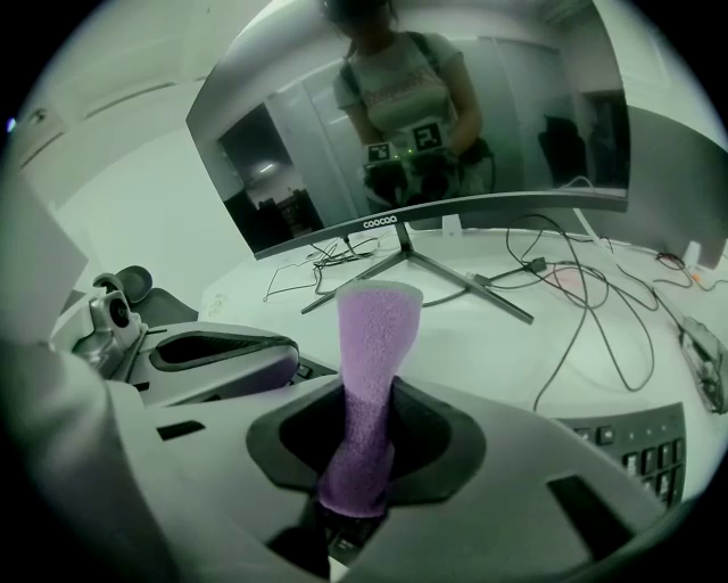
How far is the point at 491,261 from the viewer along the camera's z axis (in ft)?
0.776

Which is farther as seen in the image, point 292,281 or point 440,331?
point 292,281

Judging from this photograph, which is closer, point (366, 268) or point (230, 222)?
point (366, 268)

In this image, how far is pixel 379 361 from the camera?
0.089 metres

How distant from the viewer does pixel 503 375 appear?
11.6cm

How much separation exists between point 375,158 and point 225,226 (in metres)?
1.720

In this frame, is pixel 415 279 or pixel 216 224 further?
pixel 216 224

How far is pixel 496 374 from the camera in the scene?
0.119 metres

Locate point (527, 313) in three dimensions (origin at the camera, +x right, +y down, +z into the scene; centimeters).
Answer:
(16.6, 2.4, 14.0)

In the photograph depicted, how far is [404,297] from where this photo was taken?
0.343 ft

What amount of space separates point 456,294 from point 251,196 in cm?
35.9

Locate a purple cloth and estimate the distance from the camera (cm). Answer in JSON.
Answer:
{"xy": [374, 341], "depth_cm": 9.3}

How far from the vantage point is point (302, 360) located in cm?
16.5

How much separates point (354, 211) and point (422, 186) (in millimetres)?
89

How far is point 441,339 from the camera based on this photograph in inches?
6.64

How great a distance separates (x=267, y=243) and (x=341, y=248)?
0.848 ft

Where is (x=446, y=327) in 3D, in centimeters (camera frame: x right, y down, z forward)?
(8.7, 4.1, 17.8)

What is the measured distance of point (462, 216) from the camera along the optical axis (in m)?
0.325
